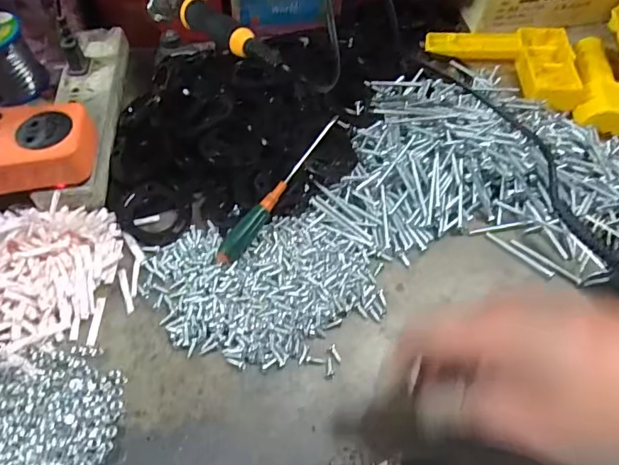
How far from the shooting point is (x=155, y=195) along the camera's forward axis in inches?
14.80

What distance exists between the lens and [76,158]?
13.02 inches

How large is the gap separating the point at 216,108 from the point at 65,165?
0.133 meters

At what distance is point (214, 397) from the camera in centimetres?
30.0

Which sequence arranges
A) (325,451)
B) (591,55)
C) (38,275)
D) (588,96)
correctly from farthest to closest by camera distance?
(591,55) → (588,96) → (38,275) → (325,451)

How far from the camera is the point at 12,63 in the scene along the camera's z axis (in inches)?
16.97

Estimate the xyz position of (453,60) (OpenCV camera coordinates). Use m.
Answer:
(0.152, -0.183, 0.501)

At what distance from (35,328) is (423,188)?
309mm

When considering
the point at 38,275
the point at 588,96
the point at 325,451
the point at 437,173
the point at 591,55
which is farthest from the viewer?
the point at 591,55

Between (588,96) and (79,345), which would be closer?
(79,345)

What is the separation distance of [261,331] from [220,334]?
2.9cm

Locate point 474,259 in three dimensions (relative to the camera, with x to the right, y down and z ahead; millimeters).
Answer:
(129, 21, 371)

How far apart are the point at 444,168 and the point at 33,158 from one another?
313 mm

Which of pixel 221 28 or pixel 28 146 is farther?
pixel 221 28

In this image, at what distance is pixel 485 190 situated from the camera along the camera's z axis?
1.300ft

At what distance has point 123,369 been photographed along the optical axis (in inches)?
11.94

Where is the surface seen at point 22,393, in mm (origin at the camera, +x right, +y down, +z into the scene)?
(-185, 104, 287)

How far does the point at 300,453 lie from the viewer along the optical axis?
0.283 meters

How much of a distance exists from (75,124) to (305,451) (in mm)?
280

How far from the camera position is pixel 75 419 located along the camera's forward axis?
279mm

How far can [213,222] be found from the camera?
0.370m

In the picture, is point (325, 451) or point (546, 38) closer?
point (325, 451)

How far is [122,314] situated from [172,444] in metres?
0.098
